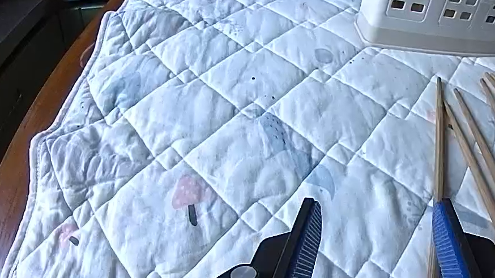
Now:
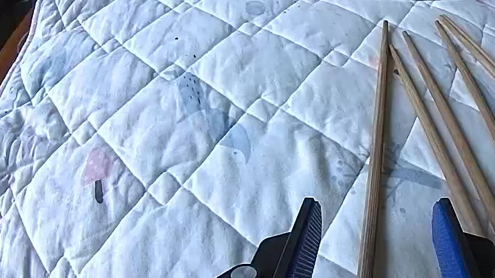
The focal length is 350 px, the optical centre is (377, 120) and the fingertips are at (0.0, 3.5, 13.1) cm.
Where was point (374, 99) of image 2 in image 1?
[434, 150]
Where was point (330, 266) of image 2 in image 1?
out of view
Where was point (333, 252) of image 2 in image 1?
[406, 276]
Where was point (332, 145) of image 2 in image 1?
[402, 188]
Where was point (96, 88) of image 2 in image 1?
[178, 117]
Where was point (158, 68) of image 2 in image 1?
[239, 105]
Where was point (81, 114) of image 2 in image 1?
[165, 140]
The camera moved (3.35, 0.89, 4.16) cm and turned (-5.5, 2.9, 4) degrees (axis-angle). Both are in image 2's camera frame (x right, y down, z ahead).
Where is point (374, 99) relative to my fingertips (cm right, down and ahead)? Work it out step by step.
Match in image 1: (434, 150)
Lens distortion: small
Corrected for the turn = (434, 150) rotated by (5.5, -2.9, -4) degrees = (417, 113)
Parallax in x = 417 − 374 = 43 px
Pixels from centre = 417 − 377 = 40 px
Depth = (focal length × move right − pixels from centre × move ahead) / parallax = (350 × 3.35 − 40 × 4.16) / 43 = (1172.5 − 166.4) / 43 = 1006.1 / 43 = 23.4 cm
Right of the camera = (x − centre x) × depth / focal length = (374 − 377) × 23.4 / 350 = -0.2 cm
Down from the camera = (y − centre y) × depth / focal length = (99 − 120) × 23.4 / 350 = -1.4 cm
Offset = (right, down, depth) − fingertips = (-0.2, -1.4, 23.4) − (0.0, 3.5, 13.1) = (-0.2, -4.9, 10.3) cm
Would the fingertips close on that exact spot? no
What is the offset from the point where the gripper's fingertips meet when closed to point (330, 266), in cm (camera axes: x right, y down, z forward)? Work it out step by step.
Match in image 1: out of view, so can't triangulate
Depth by eye ≈ 15.1 cm
Right of the camera ≈ -2.2 cm
Down from the camera ≈ 6.8 cm
Offset = (right, down, depth) − fingertips = (-2.2, 6.8, 15.1) − (0.0, 3.5, 13.1) = (-2.2, 3.3, 2.0) cm
Would the fingertips close on that exact spot? no
